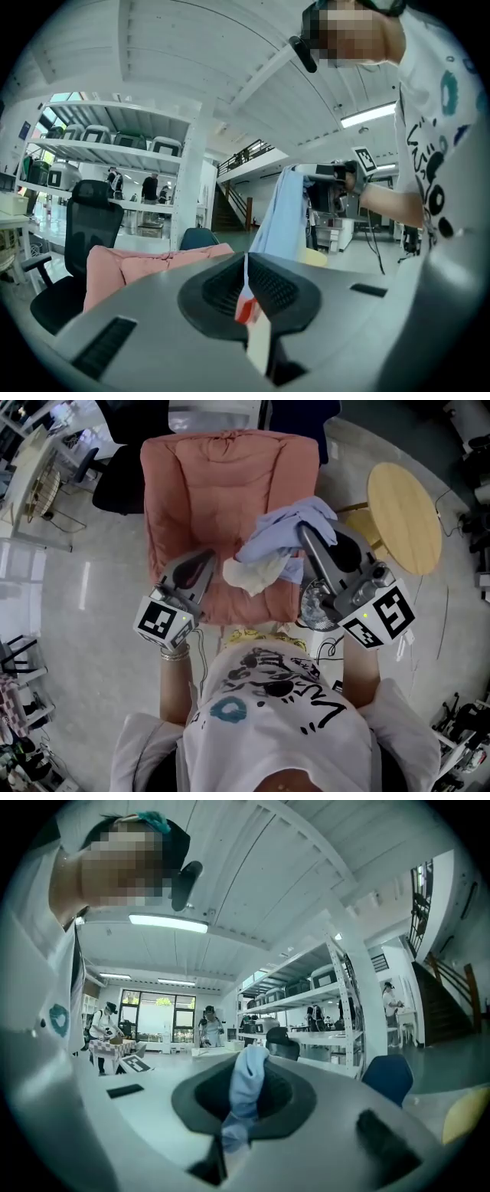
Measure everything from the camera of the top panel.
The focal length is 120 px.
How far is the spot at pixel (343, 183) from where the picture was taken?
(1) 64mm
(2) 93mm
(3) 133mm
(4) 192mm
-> (4)
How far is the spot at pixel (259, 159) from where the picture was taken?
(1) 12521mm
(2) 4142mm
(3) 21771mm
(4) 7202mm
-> (2)
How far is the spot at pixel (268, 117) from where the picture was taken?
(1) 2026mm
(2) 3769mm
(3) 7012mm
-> (1)
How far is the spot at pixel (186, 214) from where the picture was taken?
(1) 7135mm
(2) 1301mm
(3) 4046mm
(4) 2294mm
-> (2)
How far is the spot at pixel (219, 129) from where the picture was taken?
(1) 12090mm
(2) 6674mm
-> (2)
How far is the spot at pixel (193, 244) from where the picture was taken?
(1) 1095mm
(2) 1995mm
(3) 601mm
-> (1)
